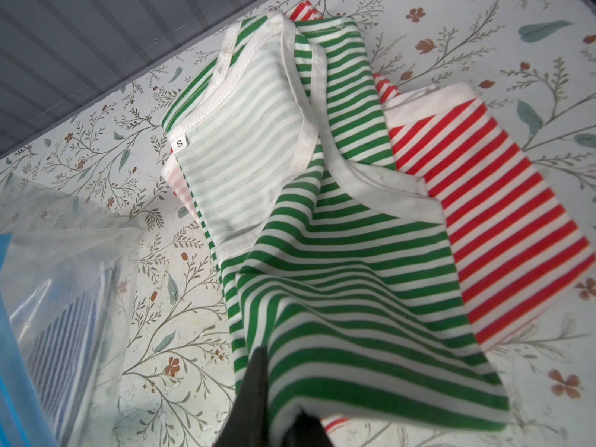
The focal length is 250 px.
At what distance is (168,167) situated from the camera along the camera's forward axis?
21.2 cm

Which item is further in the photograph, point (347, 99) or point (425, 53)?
point (425, 53)

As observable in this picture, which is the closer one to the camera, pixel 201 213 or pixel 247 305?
pixel 247 305

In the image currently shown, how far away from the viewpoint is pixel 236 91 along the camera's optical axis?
0.19 metres

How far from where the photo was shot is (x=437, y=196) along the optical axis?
16.3 cm

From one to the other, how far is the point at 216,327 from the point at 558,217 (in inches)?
9.53

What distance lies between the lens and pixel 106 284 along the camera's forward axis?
26.8cm

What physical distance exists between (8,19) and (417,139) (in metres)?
0.52

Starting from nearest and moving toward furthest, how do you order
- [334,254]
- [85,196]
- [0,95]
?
[334,254], [85,196], [0,95]

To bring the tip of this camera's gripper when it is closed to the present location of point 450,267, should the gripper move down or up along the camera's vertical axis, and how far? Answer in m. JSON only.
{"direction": "up", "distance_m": 0.026}

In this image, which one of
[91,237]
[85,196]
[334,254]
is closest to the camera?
[334,254]

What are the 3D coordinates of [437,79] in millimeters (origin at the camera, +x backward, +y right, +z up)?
(-234, 122, 120)

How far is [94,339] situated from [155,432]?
115 millimetres

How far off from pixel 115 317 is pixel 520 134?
0.40 meters

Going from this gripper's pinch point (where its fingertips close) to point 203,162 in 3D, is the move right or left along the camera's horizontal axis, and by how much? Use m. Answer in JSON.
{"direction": "left", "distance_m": 0.069}

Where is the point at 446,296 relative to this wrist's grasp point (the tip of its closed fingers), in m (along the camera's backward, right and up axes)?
(-0.055, 0.091, 0.011)

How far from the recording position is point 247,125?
184mm

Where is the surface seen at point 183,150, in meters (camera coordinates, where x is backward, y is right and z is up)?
(-0.200, -0.096, 0.057)

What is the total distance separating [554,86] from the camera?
20.7 cm

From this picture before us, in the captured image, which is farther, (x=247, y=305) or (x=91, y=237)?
(x=91, y=237)

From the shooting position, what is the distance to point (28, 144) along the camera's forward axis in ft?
1.32

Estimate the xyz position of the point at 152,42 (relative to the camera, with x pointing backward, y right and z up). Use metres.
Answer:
(-0.366, -0.228, 0.263)

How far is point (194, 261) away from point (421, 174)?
0.694ft

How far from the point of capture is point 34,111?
403mm

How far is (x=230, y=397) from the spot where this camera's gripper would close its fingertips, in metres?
0.14

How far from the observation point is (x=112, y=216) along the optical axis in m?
0.30
